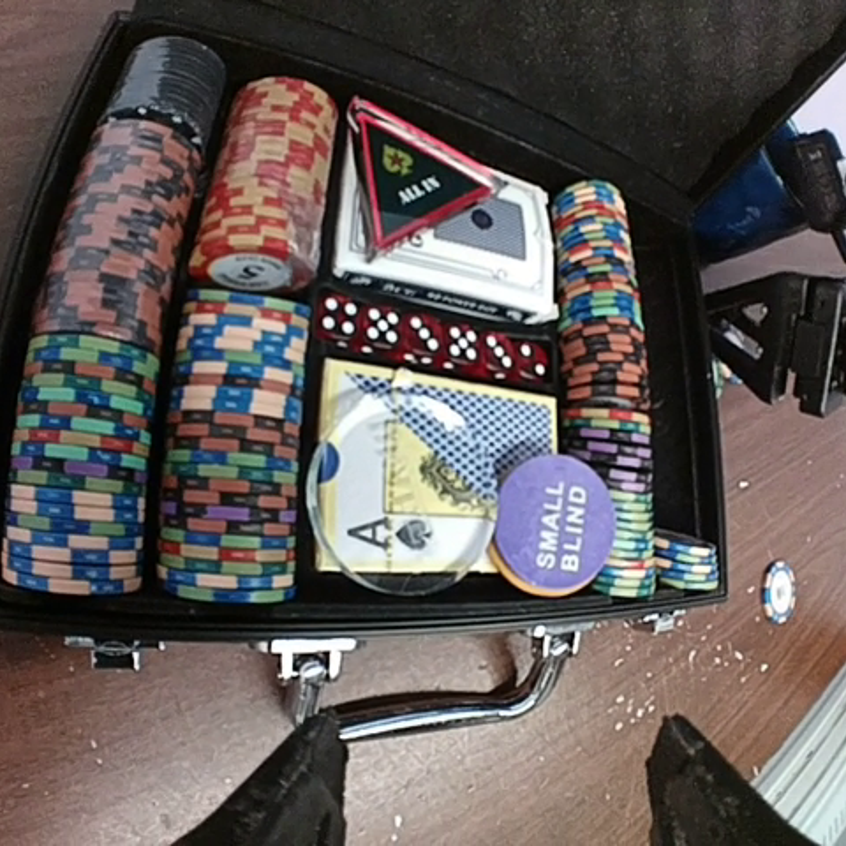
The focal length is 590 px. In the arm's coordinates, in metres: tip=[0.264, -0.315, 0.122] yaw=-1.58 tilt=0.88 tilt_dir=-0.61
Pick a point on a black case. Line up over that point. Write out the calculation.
Black case: at (645, 96)
Where the gripper would land: (333, 680)
Offset right in the image ≈ 0.110 m
Offset up in the image ≈ 0.249 m
Image right, in the arm's axes = (cos(yaw), sin(yaw)) = (cos(-1.58), sin(-1.58)) = (-0.009, -1.000)
Image up, in the arm's axes = (-sin(yaw), cos(yaw)) = (1.000, -0.009)
Move = offset right * image right + offset up * image up = 0.110 * (-0.009, -1.000) + 0.249 * (1.000, -0.009) = (0.248, -0.112) m
Target = tip + move = (0.264, -0.315) + (0.248, -0.112) = (0.512, -0.427) m
Distance to move = sqrt(0.248^2 + (-0.112)^2) = 0.272 m
Lined up before the move (within 0.02 m)? 0.272 >= 0.02, so no
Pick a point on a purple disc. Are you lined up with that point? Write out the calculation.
Purple disc: at (556, 524)
Where the gripper would land: (333, 680)
Offset right in the image ≈ 0.072 m
Offset up in the image ≈ 0.052 m
Image right, in the arm's axes = (cos(yaw), sin(yaw)) = (cos(-1.58), sin(-1.58)) = (-0.009, -1.000)
Image up, in the arm's axes = (-sin(yaw), cos(yaw)) = (1.000, -0.009)
Move = offset right * image right + offset up * image up = 0.072 * (-0.009, -1.000) + 0.052 * (1.000, -0.009) = (0.051, -0.072) m
Target = tip + move = (0.264, -0.315) + (0.051, -0.072) = (0.315, -0.387) m
Distance to move = sqrt(0.051^2 + (-0.072)^2) = 0.088 m
Lined up (within 0.02 m)? 0.088 >= 0.02, so no
